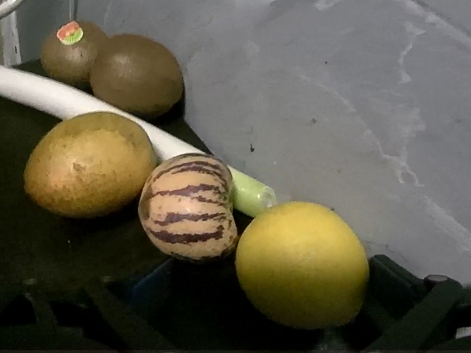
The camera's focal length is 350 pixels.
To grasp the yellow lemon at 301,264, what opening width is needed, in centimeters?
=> 5.7 centimeters, roughly.
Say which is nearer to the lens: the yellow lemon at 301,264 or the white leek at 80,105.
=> The yellow lemon is the nearer one.
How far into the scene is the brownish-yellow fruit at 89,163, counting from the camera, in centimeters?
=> 14.0 centimeters from the camera.
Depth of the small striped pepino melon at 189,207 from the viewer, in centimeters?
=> It's roughly 14.2 centimeters from the lens.
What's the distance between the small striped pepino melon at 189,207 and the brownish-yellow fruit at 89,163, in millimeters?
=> About 50 millimeters.
